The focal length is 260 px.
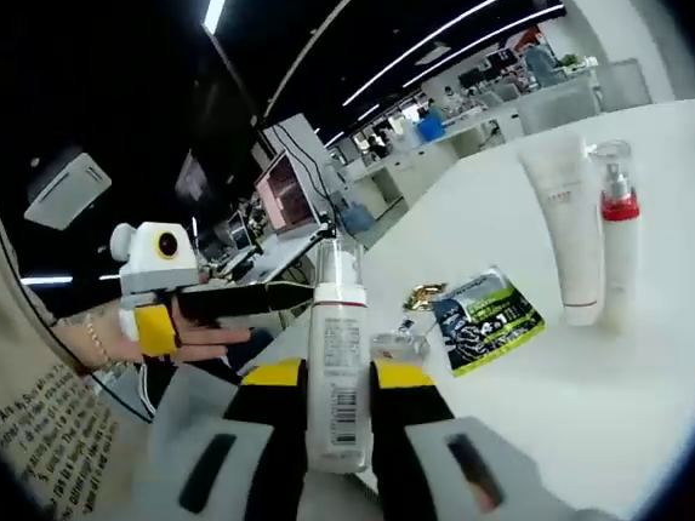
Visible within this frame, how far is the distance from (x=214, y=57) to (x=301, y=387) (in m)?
0.682

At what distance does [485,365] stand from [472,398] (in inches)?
1.60

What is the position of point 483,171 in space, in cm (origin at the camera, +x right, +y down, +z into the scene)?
(46.6, -29.9, 74.4)

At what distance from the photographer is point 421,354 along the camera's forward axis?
0.284 metres

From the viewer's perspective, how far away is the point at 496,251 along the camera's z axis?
0.375 metres

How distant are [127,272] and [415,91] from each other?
6.181m

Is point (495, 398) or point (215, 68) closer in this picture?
point (495, 398)

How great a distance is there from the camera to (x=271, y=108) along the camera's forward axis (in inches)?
149.46

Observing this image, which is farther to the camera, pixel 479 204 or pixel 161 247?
pixel 479 204

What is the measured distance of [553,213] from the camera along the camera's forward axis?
5.82 inches

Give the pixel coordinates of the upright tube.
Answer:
(567, 232)

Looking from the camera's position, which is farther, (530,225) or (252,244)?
(252,244)

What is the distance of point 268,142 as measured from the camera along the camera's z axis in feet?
2.471

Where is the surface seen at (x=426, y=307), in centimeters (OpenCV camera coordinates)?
(12.1, 7.3, 37.7)

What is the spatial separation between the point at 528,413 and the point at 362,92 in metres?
5.820

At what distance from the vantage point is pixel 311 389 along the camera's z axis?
9.8 centimetres

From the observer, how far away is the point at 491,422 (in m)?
0.168

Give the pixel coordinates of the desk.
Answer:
[637, 395]

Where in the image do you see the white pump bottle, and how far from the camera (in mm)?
(335,359), 105 mm

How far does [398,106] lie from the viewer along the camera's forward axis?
4.906m
